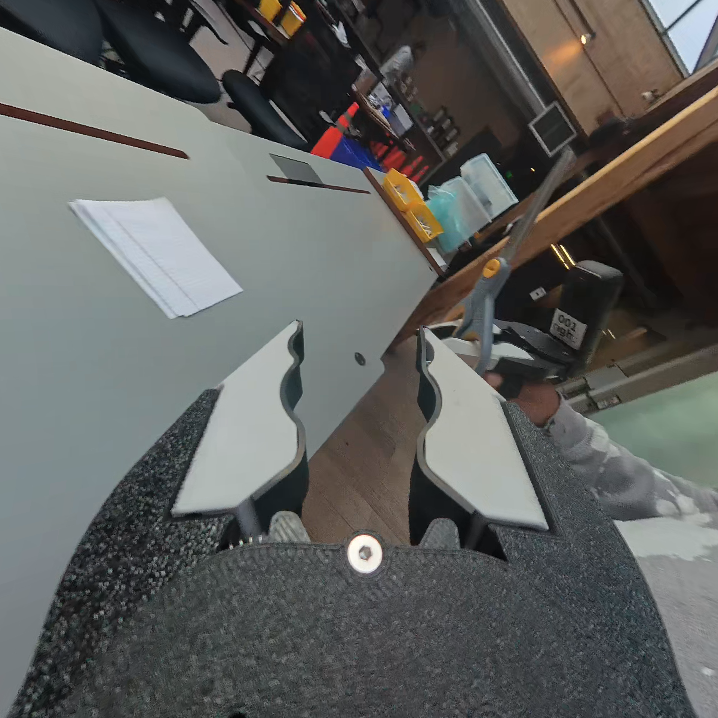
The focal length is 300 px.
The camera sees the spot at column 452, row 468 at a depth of 7 cm.
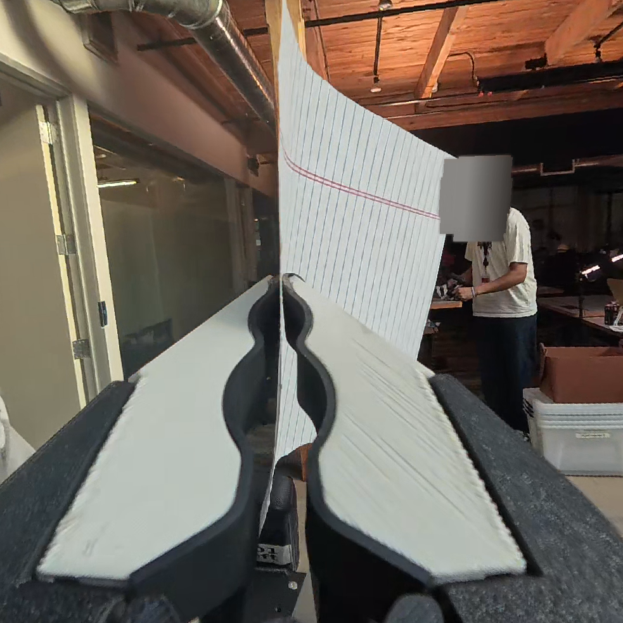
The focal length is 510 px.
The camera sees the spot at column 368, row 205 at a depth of 16 cm.
